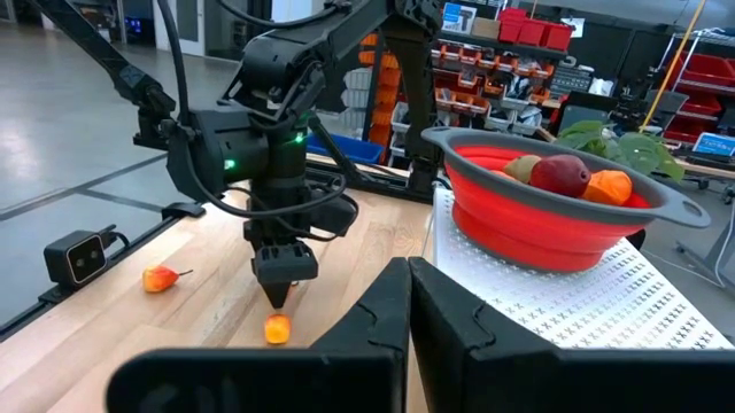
The depth of the spot at pixel (447, 219) is 38 cm.
The spot at pixel (40, 191) lies at roughly 226 cm from the camera.
The actual distance between the spot at pixel (100, 172) and the spot at pixel (675, 37) is close to 601 cm.
The estimated distance from the spot at pixel (500, 100) to the spot at pixel (447, 219) is 215 cm.
The range from the camera to the spot at pixel (500, 100) is 228 cm.
Out of the spot at pixel (371, 239) and the spot at pixel (636, 40), the one further from the camera is the spot at pixel (636, 40).
The distance from the camera to the spot at pixel (100, 172) is 261 cm.
